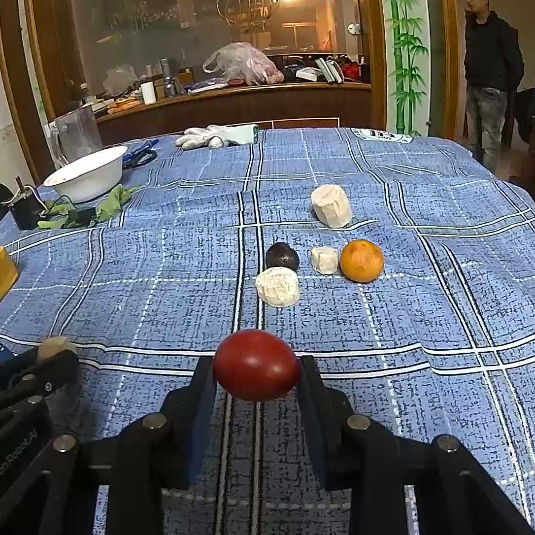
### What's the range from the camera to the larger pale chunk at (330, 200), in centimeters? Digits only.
25.4

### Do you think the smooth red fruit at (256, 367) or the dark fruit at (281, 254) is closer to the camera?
smooth red fruit

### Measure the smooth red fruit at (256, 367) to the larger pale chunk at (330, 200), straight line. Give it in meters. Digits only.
0.195

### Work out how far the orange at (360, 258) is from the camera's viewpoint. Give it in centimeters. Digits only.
19.7

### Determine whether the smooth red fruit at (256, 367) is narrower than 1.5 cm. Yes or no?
No

